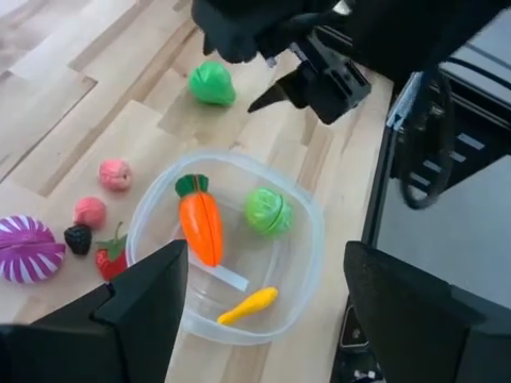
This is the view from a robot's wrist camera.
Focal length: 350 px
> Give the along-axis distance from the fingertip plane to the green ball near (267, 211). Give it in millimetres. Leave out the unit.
215
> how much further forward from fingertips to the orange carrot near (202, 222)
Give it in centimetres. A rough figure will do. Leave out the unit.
19
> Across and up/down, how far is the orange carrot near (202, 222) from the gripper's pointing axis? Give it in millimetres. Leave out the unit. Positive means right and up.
-42, -78
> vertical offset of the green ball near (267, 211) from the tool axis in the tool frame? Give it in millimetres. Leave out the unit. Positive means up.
-75
